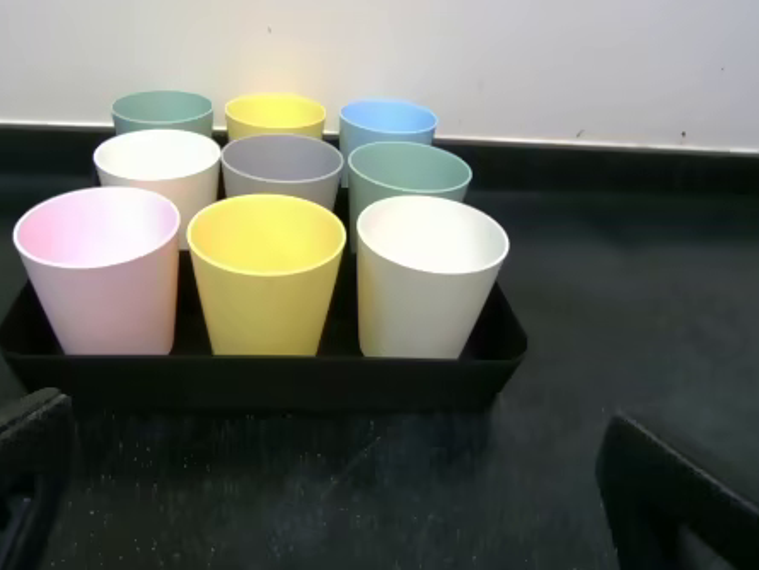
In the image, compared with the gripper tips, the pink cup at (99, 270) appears higher.
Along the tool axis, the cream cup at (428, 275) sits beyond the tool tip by 15.2 centimeters.
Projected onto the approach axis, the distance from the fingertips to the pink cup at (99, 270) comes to 13.6 centimeters.
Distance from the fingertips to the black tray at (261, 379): 17.4 centimeters.
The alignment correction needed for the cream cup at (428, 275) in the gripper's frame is 4.4 centimeters right and 4.1 centimeters down.
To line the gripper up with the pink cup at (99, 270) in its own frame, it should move 9.9 centimeters left and 3.4 centimeters down.
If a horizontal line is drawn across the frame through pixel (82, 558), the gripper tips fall above it.
